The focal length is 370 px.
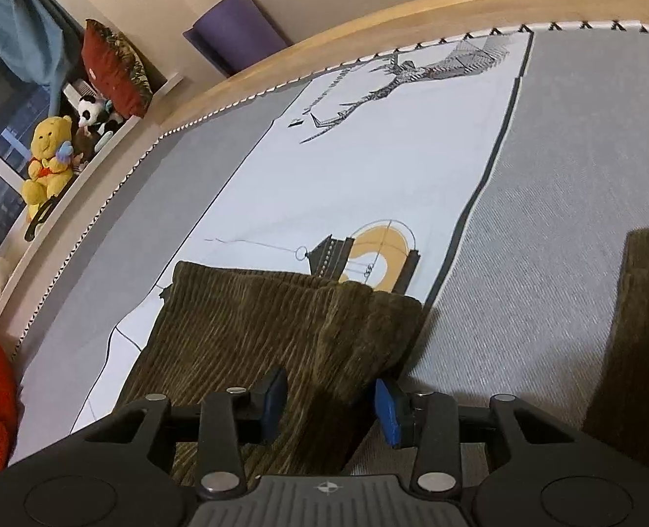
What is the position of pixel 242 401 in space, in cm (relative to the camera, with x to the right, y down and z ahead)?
(-2.3, 3.8, 9.5)

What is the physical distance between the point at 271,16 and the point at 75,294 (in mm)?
903

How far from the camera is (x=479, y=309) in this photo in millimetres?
153

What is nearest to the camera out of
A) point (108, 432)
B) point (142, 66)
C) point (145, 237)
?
point (108, 432)

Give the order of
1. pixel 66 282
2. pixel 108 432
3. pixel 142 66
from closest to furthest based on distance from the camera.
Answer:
pixel 108 432
pixel 66 282
pixel 142 66

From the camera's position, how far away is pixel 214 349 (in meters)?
0.196

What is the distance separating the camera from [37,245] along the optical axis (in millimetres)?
875

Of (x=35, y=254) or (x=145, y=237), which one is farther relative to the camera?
(x=35, y=254)

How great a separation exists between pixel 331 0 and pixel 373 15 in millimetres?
479

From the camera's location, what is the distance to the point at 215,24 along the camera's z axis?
83.2cm

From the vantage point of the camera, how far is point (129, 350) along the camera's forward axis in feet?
1.075

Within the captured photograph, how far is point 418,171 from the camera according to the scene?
0.768ft

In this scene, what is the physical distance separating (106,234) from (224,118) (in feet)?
1.225

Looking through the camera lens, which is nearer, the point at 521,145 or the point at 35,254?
the point at 521,145

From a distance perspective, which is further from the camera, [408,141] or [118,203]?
[118,203]

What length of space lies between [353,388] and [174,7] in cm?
132.1

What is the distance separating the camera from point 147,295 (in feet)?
1.240

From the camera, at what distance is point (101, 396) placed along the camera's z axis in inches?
12.41

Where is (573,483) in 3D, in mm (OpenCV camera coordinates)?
(45, 39, 46)

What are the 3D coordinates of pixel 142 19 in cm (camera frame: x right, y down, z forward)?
(-58.8, -80.1, 89.5)

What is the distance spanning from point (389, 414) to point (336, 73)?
0.463 metres

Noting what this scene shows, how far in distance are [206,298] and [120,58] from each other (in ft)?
3.576

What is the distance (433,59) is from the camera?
0.327 m
